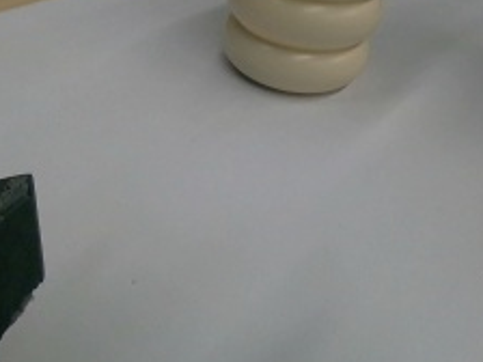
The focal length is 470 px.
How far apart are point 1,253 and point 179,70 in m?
0.264

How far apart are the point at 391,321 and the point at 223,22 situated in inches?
10.59

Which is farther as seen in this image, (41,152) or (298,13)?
(298,13)

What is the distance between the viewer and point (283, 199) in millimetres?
247

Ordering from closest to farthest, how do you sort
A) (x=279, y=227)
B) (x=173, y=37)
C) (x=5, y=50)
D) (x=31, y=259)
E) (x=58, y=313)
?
(x=31, y=259) < (x=58, y=313) < (x=279, y=227) < (x=5, y=50) < (x=173, y=37)

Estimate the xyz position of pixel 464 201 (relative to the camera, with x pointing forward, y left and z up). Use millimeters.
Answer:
(264, -124, -11)

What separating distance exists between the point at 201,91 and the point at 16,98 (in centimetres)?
11.4

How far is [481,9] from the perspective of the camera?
0.469 metres

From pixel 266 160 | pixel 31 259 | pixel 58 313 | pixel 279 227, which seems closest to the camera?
pixel 31 259

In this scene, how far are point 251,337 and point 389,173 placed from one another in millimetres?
133

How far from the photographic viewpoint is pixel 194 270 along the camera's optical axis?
0.208 metres

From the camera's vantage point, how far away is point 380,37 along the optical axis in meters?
0.396

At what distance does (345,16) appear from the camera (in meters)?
0.273

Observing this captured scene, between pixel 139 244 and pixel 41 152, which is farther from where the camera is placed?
pixel 41 152

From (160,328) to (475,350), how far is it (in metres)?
0.131

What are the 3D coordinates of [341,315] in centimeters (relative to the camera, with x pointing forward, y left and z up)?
(20.2, -4.2, -5.7)

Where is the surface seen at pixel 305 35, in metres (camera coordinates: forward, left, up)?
(0.277, -0.038, 0.087)

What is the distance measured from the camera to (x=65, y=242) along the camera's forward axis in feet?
0.683

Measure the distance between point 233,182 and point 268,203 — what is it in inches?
0.88

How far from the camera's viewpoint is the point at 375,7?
0.286 metres

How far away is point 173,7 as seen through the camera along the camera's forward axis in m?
0.388

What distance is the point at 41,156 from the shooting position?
24.4cm
